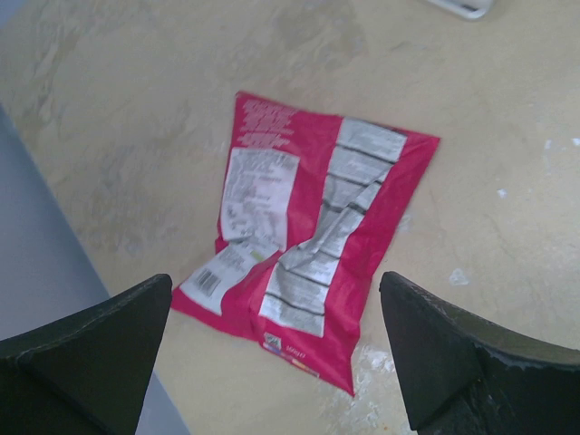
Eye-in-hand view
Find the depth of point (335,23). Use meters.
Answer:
0.336 meters.
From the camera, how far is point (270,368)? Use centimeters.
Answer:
37.4 centimeters.
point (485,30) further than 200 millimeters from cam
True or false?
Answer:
True.
